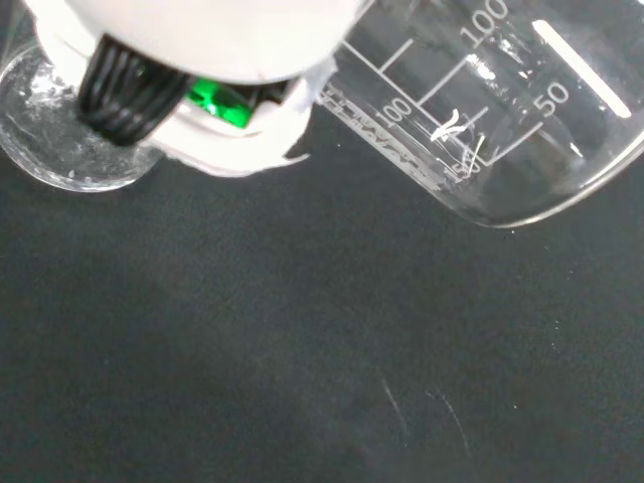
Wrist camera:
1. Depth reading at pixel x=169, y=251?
9.5 in
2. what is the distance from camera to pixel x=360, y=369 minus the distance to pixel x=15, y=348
2.9 in
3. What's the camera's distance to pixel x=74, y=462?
7.9 in
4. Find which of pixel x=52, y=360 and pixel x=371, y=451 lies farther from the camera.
Pixel x=371, y=451
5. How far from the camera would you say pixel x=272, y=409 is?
9.7 in
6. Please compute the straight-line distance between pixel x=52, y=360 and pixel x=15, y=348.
0.5 in
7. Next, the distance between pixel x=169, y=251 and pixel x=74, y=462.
3.2 in
